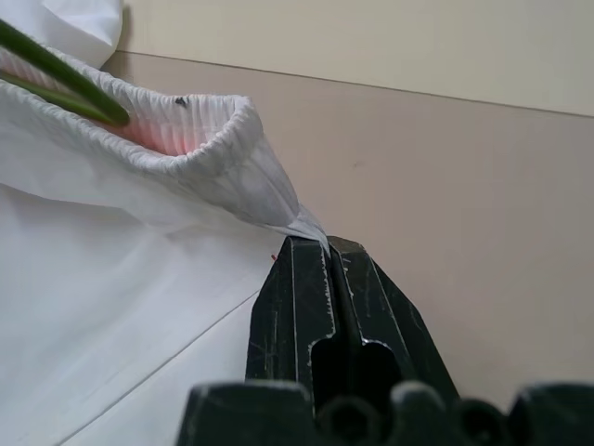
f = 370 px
true distance the waistband near x=303, y=223 to point x=158, y=263	7.1 centimeters
true distance point x=257, y=334 to point x=175, y=356	6.1 centimeters
true distance point x=310, y=308 to point x=15, y=130	10.4 centimeters
true distance point x=302, y=285 to point x=257, y=180	2.5 centimeters
the waistband near x=303, y=223 depth estimate	8.3 centimeters
